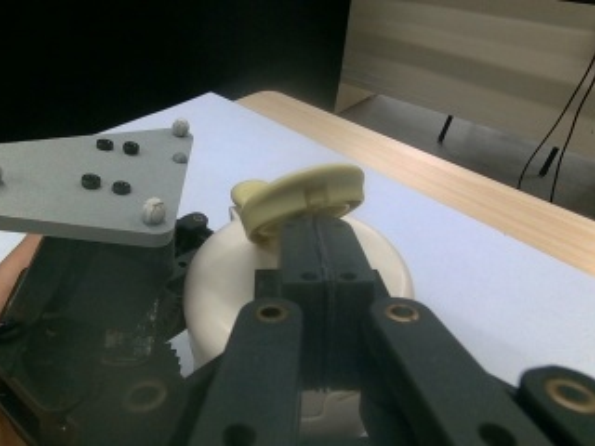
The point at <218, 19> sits 877 millimetres from the camera.
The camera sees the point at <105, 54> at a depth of 702 millimetres.
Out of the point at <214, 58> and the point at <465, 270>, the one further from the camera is the point at <214, 58>.
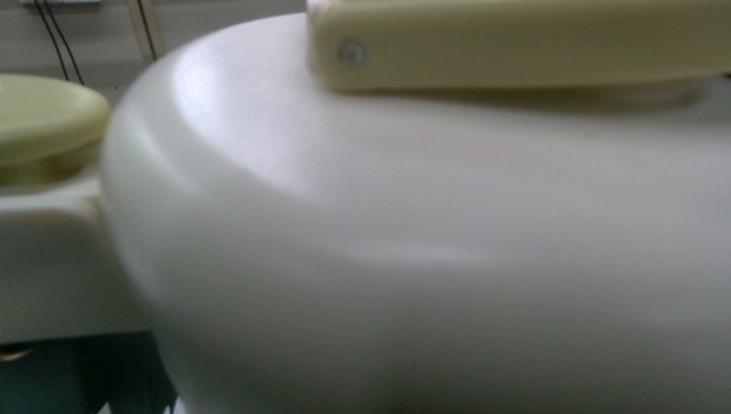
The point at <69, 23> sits 991 millimetres from the camera.
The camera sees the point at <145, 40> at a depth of 1118 millimetres.
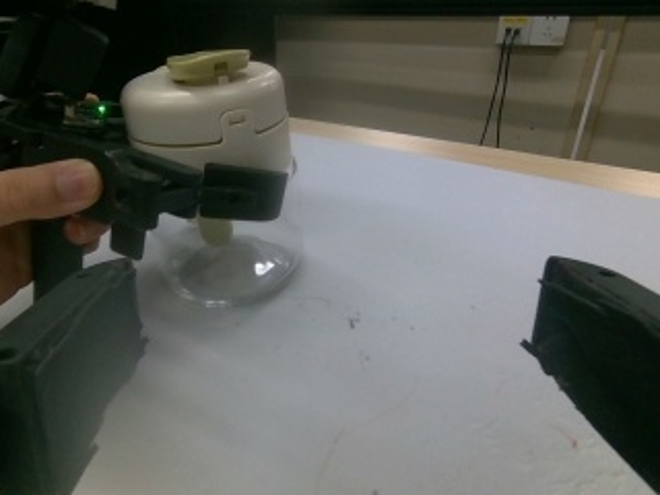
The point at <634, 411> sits 75 millimetres from the camera.
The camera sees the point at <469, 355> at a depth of 210 millimetres.
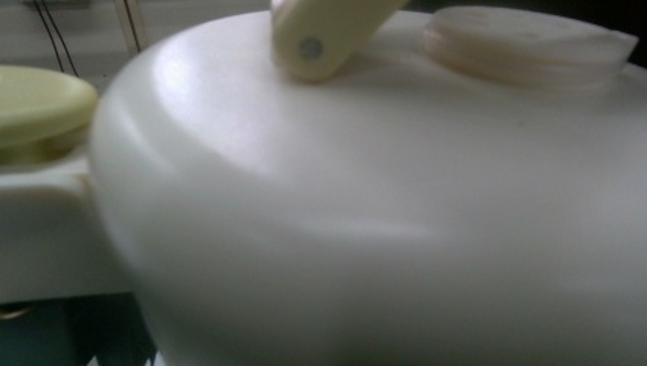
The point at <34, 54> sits 992 millimetres from the camera.
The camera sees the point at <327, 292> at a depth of 34 millimetres.
